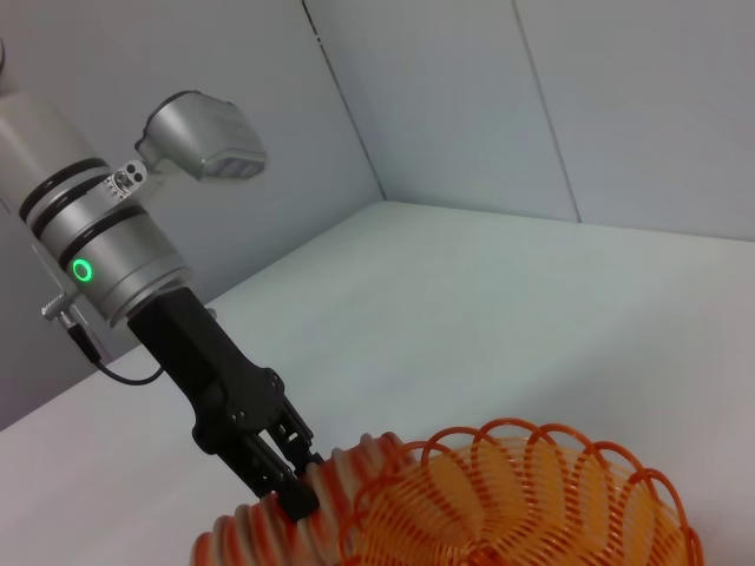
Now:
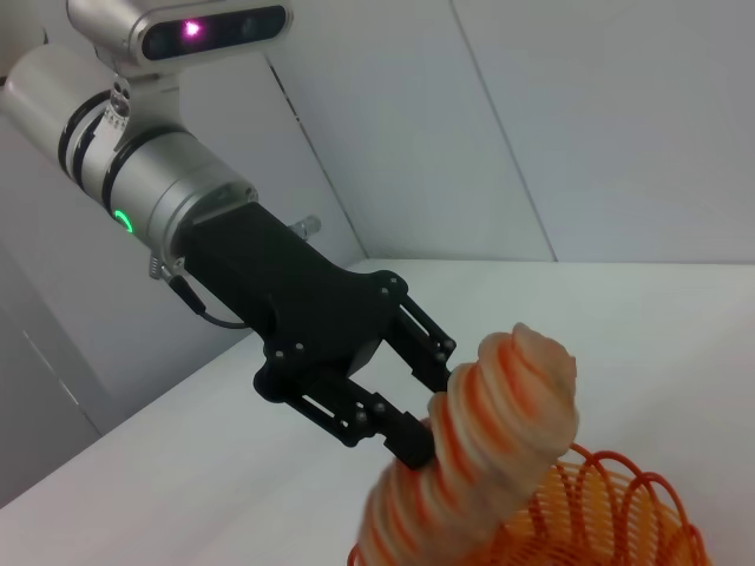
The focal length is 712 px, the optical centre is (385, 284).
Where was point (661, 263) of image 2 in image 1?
[688, 235]
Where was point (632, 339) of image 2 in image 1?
[650, 314]
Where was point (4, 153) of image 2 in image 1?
[17, 67]
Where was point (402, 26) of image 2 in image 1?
out of view
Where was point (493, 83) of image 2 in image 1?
[530, 28]
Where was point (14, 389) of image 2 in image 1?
[24, 307]
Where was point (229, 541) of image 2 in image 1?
[226, 483]
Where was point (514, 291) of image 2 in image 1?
[532, 251]
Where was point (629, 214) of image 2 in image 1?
[660, 180]
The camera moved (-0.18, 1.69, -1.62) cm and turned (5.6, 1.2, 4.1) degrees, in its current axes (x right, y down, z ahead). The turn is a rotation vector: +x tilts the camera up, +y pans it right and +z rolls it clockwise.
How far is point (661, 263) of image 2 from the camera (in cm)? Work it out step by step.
In image 1: (688, 235)
Lens distortion: small
Without the rotation = (688, 235) rotated by (-5.6, -1.2, -4.1) degrees = (668, 284)
Disparity in y = 284 - 263 = 21 px
Pixels from centre = 284 - 284 = 0 px
Depth = (focal length * move down - pixels from centre * move ahead) / disparity = (712 * 1.69 - 0 * (-1.62)) / 21 = (1203.28 - 0) / 21 = 1203.28 / 21 = 57.3 cm
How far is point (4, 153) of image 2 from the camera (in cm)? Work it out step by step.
In image 1: (17, 67)
Lens distortion: small
Without the rotation = (17, 67) rotated by (-5.6, -1.2, -4.1) degrees = (-5, 166)
Disparity in y = 166 - 153 = 13 px
Pixels from centre = 166 - 284 = -118 px
Depth = (focal length * move down - pixels from centre * move ahead) / disparity = (712 * 1.69 - (-118) * (-1.62)) / 13 = (1203.28 - 191.16) / 13 = 1012.12 / 13 = 77.9 cm
